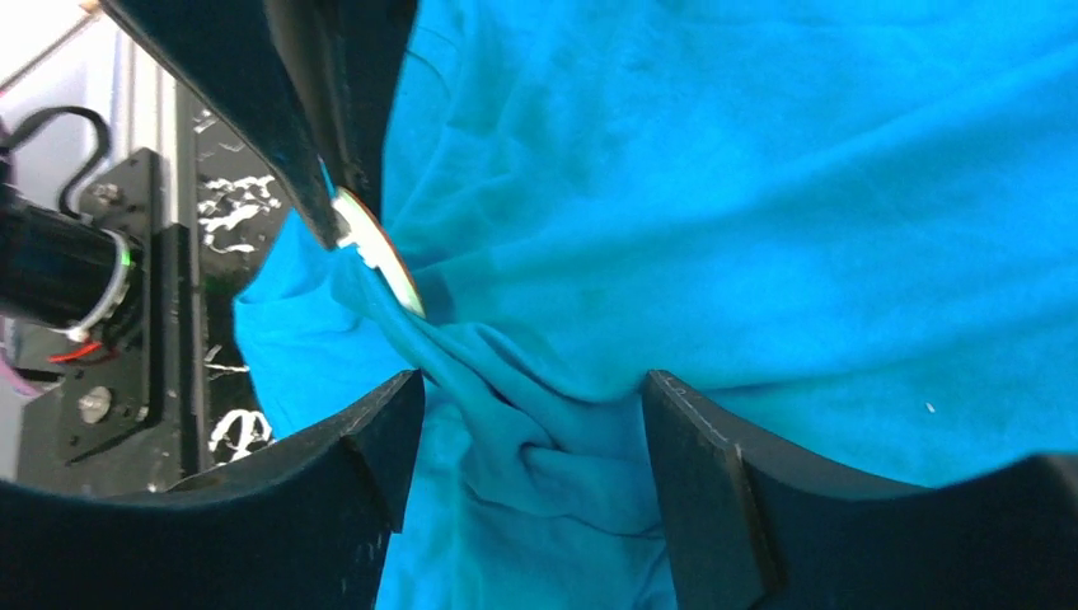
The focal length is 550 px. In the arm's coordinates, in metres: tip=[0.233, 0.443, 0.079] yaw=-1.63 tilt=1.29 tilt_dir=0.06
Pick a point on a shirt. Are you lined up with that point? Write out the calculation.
Shirt: pixel (561, 433)
Spot straight below the gripper: (529, 386)
Gap right in the picture ≈ 0.006 m
Gap up in the picture ≈ -0.012 m
Picture right, in the arm's axes = (cos(yaw), sin(yaw)) = (cos(-1.63), sin(-1.63)) = (-0.059, -0.998)
Picture up, in the arm's axes = (-sin(yaw), cos(yaw)) = (0.998, -0.059)
Move = gap right × picture right + gap up × picture up = 0.006 × (-0.059, -0.998) + (-0.012) × (0.998, -0.059) = (-0.012, -0.005) m
New position = tip + move = (0.233, 0.443) + (-0.012, -0.005) = (0.221, 0.438) m
Length of the move = √((-0.012)² + (-0.005)²) = 0.013 m
Lined up (within 0.02 m)? 0.013 < 0.02, so yes
